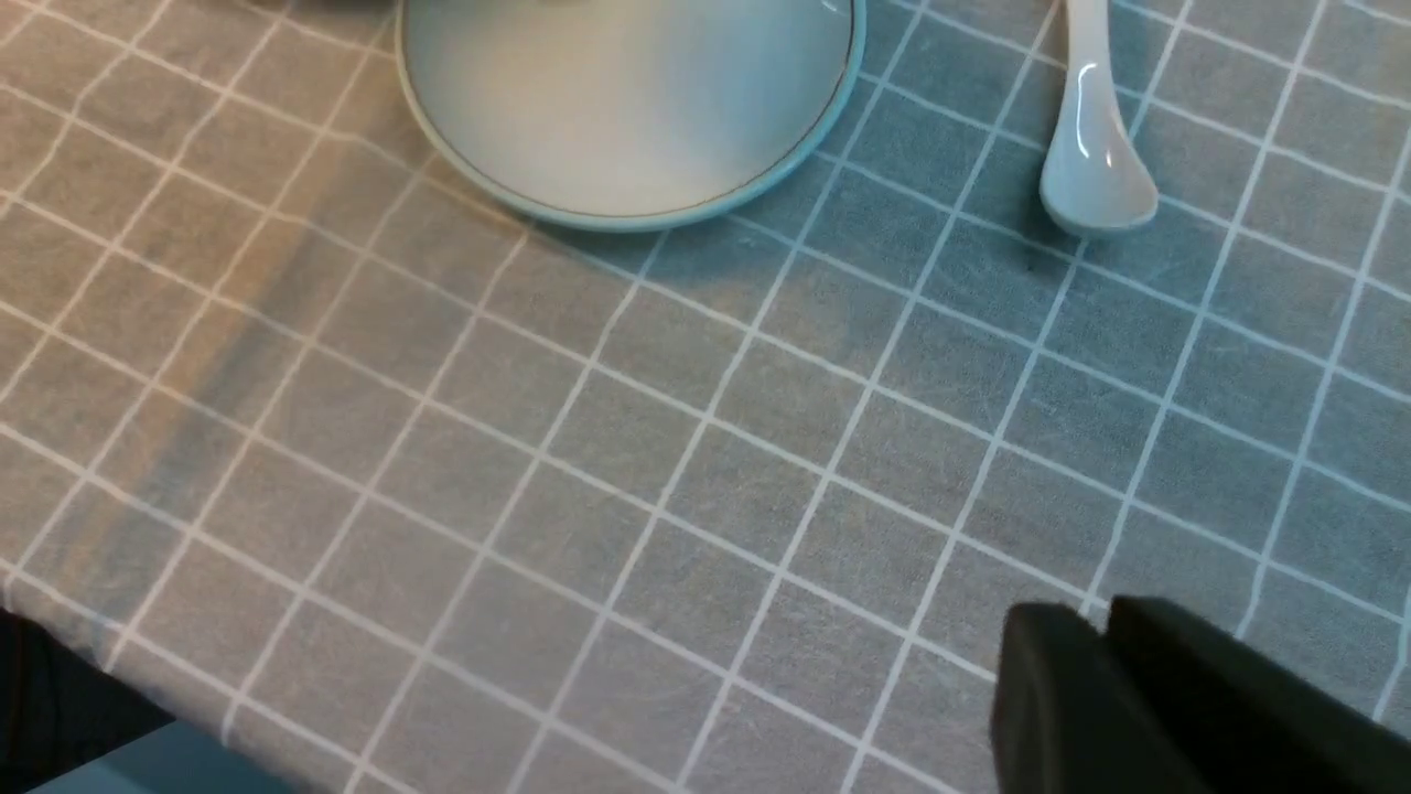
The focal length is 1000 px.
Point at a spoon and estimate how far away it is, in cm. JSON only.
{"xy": [1095, 185], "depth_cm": 36.5}
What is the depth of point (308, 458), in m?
0.36
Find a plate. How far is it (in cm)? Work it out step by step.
Pixel: (624, 111)
Edge pixels: (416, 115), (838, 115)
Span in pixels = 838 - 416 = 422 px
True span ≈ 16.0 cm
Distance = focal length * true span / span in pixels = 1000 * 16.0 / 422 = 37.9 cm
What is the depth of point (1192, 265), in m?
0.38
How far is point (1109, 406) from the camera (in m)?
0.36
